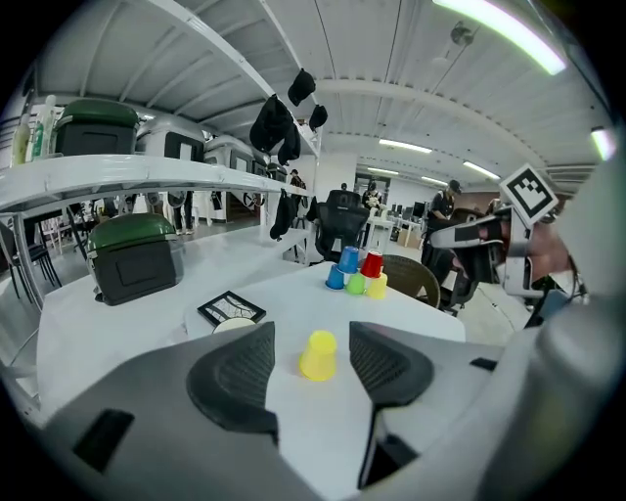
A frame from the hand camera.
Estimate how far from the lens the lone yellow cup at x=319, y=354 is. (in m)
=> 0.202 metres.
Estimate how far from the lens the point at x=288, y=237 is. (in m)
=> 1.263 metres.
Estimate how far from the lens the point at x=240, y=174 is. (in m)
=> 0.458 metres.
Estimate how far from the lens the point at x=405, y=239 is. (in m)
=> 4.070 metres.
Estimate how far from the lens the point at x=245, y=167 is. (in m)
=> 0.778 metres.
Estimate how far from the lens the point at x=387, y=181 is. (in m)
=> 4.907 metres.
